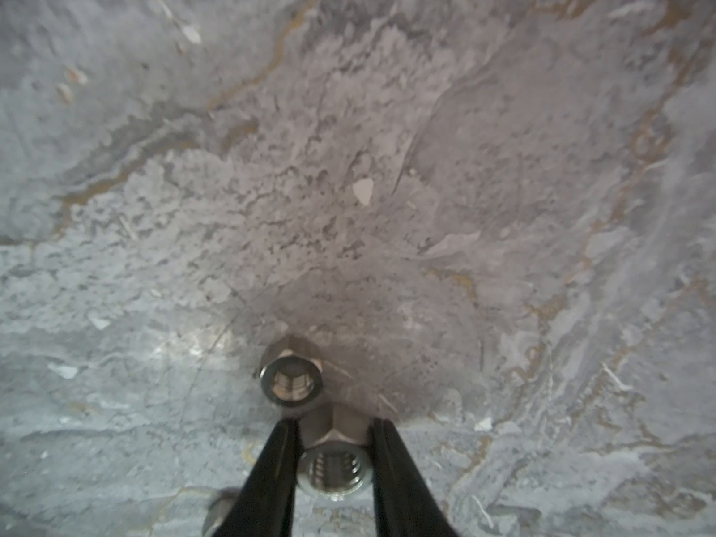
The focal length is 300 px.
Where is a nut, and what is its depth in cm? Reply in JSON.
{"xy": [289, 370], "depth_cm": 8.5}
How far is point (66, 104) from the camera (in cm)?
6.3
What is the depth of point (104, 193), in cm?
6.9
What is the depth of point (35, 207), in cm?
6.9
